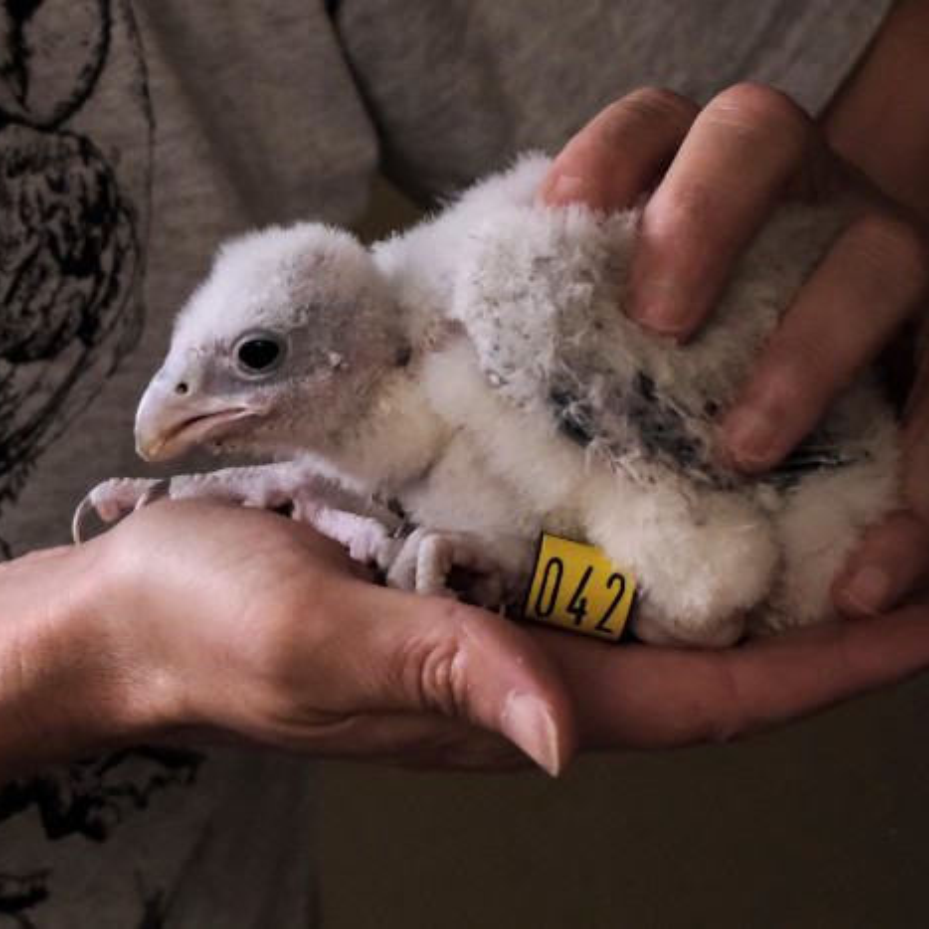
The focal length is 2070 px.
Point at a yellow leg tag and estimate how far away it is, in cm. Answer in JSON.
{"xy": [579, 589], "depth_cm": 40.2}
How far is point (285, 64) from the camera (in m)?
0.51
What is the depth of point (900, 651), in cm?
40.4
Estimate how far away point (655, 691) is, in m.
0.39
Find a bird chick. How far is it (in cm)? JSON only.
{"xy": [522, 408], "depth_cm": 39.8}
